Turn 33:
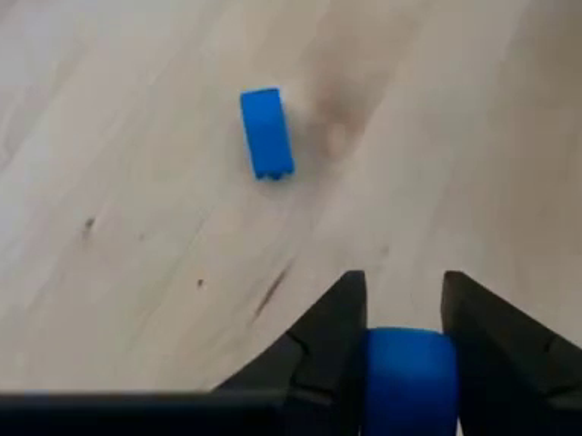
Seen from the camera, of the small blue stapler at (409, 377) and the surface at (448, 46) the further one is the surface at (448, 46).
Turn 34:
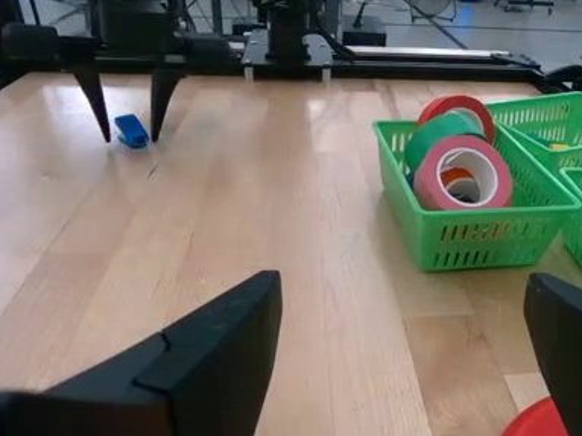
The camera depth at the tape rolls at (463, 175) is thirteen inches.
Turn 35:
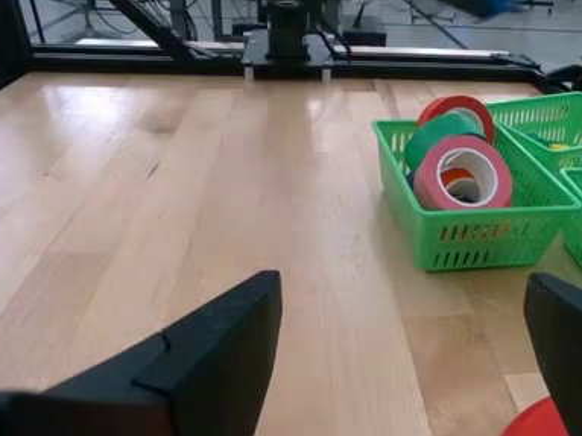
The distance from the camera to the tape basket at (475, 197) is thirteen inches.
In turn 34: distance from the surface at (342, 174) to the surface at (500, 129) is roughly six inches
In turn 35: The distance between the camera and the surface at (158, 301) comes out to thirteen inches.
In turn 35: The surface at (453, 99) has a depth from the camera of fifteen inches.
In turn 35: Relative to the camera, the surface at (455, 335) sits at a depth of eleven inches.
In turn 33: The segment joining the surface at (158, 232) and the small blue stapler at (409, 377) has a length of seven inches.
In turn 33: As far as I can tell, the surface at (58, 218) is nine inches from the camera.
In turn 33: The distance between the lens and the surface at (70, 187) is ten inches.
